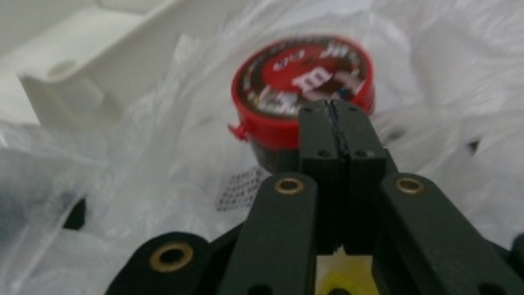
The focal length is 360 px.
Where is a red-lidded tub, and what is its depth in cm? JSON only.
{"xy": [303, 83], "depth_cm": 15.0}
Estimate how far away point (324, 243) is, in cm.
8.5
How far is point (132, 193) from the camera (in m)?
0.185
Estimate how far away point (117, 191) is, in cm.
18.4
